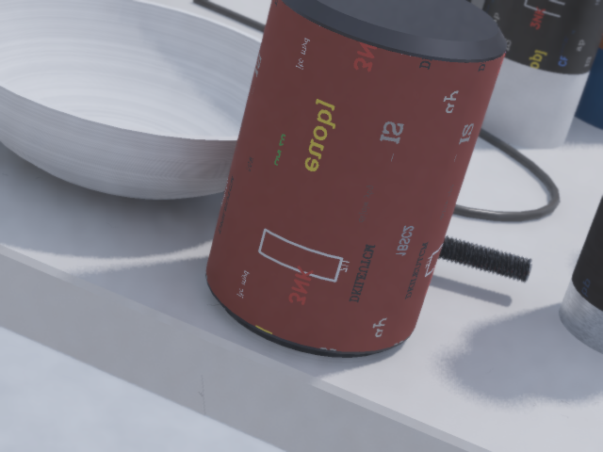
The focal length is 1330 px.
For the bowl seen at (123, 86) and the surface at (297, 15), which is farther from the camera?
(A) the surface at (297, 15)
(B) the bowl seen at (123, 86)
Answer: (B)
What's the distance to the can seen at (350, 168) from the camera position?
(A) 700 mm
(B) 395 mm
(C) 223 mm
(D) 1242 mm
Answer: (B)
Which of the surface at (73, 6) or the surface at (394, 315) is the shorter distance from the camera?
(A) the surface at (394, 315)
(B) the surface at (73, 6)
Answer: (A)
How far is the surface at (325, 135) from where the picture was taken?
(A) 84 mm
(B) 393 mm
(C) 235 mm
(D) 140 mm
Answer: (B)
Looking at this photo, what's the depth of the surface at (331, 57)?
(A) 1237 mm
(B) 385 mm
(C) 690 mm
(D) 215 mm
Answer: (B)
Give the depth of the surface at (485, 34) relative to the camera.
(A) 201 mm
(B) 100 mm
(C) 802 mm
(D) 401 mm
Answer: (D)
